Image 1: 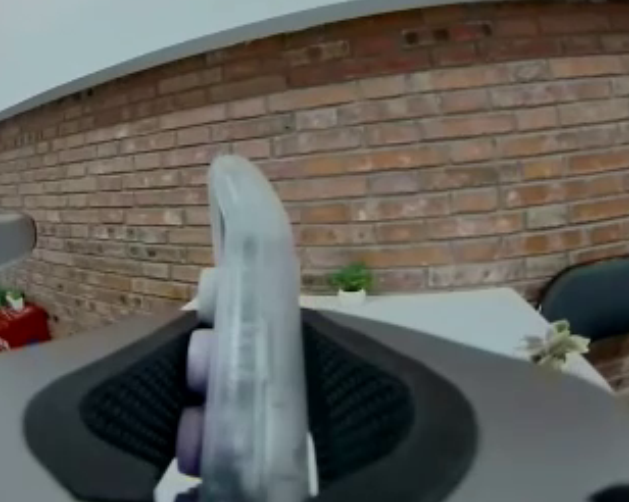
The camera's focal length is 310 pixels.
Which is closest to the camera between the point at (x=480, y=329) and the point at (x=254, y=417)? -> point at (x=254, y=417)
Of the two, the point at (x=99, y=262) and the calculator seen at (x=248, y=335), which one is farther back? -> point at (x=99, y=262)
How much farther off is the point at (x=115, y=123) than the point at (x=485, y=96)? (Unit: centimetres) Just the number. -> 18.3
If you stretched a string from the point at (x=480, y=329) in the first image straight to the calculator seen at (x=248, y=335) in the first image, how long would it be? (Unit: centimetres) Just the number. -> 61.3
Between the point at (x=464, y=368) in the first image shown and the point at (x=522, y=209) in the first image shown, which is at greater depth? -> point at (x=522, y=209) in the first image shown
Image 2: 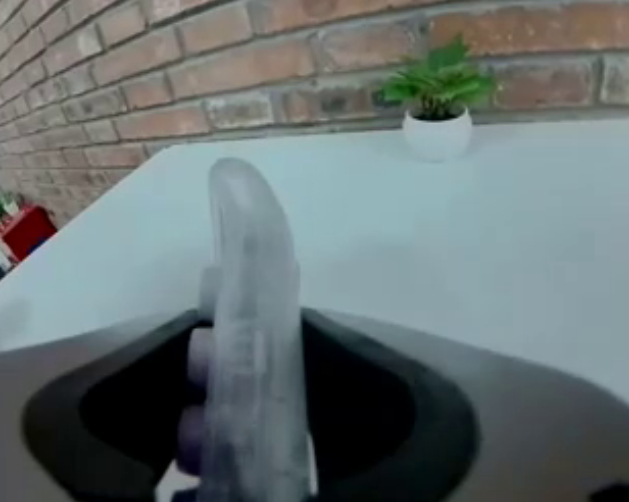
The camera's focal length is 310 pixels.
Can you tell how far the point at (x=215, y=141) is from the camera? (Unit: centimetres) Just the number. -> 41.9
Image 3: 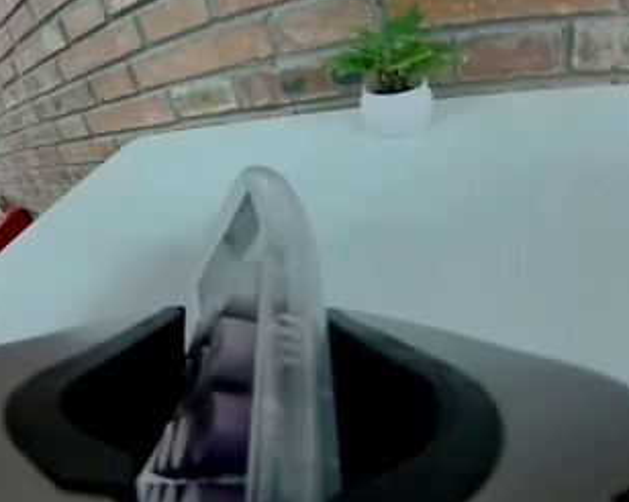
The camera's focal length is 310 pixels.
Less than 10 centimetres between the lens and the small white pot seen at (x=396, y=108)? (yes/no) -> no
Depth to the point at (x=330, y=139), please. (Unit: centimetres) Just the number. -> 28.1
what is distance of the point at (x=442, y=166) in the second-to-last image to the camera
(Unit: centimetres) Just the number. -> 26.7
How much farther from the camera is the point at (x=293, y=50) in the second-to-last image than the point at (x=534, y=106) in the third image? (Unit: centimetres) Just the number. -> 5.2
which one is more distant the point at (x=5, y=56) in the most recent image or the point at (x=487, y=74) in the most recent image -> point at (x=5, y=56) in the most recent image
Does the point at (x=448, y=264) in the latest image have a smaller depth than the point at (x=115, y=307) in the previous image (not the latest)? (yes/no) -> yes
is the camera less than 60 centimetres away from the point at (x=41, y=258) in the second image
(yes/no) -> yes
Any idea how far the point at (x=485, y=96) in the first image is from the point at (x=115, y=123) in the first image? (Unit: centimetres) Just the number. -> 108.4
